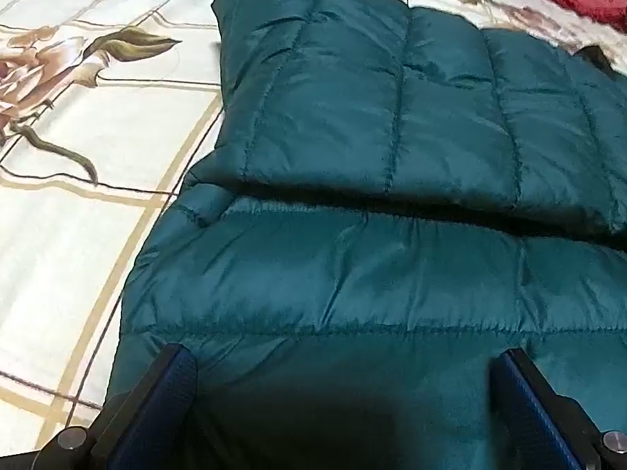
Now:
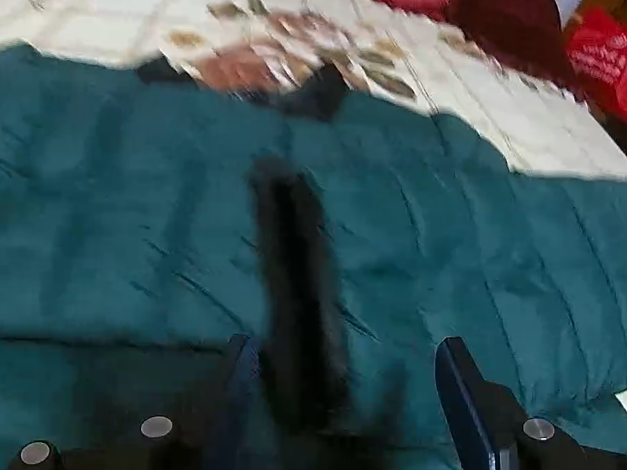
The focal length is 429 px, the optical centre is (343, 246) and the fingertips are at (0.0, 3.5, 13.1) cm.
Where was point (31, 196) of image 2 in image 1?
[433, 84]
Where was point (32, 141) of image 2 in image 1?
[413, 40]
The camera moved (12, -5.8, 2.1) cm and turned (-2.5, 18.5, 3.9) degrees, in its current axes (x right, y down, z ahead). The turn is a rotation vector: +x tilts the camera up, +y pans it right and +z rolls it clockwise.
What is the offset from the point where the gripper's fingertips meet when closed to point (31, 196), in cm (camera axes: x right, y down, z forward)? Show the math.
Match in image 1: (433, 84)
Lens distortion: too large to triangulate
Estimated depth: about 15.5 cm
Right of the camera: about -14.1 cm
Down from the camera: about -2.3 cm
Offset = (right, down, depth) - fingertips = (-14.1, -2.3, 15.5) - (0.0, 3.5, 13.1) = (-14.1, -5.8, 2.4) cm
If I closed now, would that point be between the fingertips? no
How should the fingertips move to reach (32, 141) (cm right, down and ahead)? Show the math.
Match in image 1: (413, 40)
Lens distortion: too large to triangulate
Estimated depth: about 16.7 cm
Right of the camera: about -15.5 cm
Down from the camera: about -5.2 cm
Offset = (right, down, depth) - fingertips = (-15.5, -5.2, 16.7) - (0.0, 3.5, 13.1) = (-15.5, -8.7, 3.6) cm
If I closed now, would that point be between the fingertips? no
